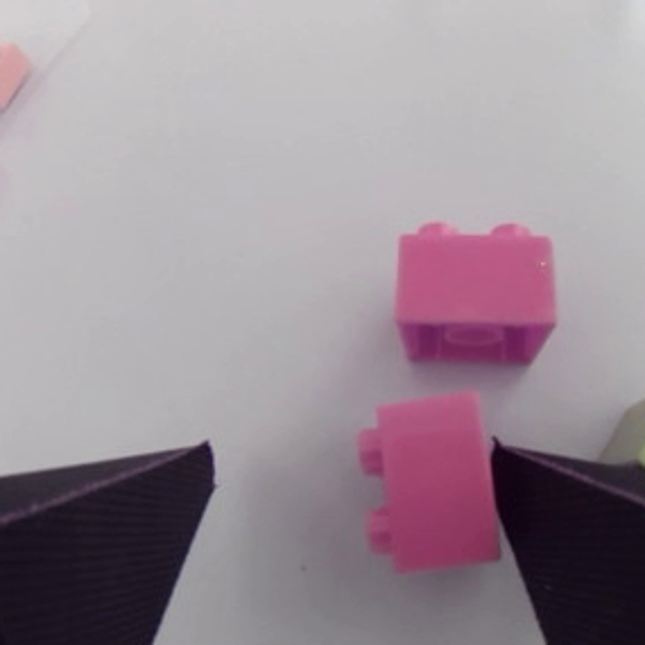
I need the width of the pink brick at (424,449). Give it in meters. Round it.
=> About 0.02 m.
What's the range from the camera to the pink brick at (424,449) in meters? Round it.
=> About 0.09 m.
